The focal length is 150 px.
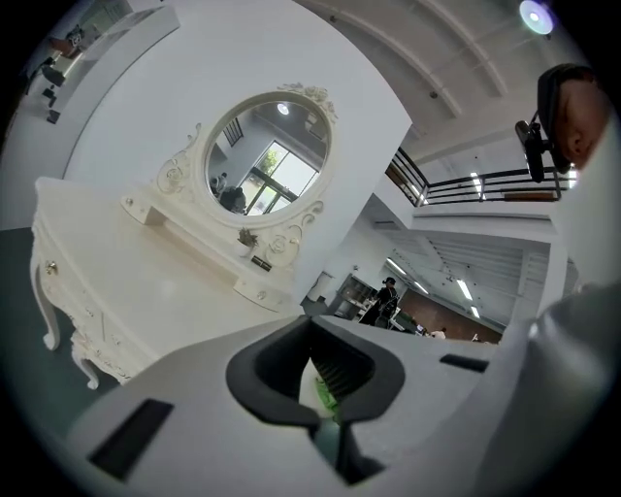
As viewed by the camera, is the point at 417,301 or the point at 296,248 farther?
the point at 417,301

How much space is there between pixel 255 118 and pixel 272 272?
0.65 metres

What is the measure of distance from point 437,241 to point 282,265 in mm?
3590

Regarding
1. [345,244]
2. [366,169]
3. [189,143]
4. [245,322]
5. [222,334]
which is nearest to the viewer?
[222,334]

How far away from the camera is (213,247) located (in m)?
0.39

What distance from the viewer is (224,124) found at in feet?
1.47

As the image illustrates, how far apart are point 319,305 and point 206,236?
365.4 cm

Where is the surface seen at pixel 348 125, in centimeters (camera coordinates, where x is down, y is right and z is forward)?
(-53.8, 17.8, 53.7)

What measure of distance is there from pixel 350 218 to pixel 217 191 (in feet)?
1.86

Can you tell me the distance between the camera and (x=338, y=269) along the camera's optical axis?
3.79 meters

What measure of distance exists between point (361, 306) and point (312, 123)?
4.23 m

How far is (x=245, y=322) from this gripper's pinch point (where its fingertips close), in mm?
306

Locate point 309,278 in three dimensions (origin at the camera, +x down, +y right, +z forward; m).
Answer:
(0.144, -0.001, 0.628)

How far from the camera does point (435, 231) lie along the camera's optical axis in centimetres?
207.7

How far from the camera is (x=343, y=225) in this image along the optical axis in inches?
24.85

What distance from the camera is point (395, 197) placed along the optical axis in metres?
2.52

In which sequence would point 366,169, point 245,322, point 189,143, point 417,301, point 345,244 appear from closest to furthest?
point 245,322, point 189,143, point 366,169, point 345,244, point 417,301

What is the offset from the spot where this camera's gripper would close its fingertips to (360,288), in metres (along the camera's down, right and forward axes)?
(1.173, 1.432, 3.784)

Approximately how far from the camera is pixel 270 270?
0.52 m

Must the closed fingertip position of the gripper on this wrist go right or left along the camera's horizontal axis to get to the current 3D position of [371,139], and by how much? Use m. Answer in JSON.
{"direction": "right", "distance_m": 0.293}

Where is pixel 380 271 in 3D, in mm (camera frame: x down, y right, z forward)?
(801, 2197, 4188)

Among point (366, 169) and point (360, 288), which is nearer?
point (366, 169)

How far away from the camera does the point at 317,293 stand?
3.70m

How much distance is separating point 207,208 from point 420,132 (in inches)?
241.27

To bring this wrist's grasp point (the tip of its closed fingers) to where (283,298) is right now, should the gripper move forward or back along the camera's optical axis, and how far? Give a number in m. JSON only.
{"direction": "forward", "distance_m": 0.341}

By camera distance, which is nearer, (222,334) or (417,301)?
(222,334)

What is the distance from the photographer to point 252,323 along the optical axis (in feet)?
1.10
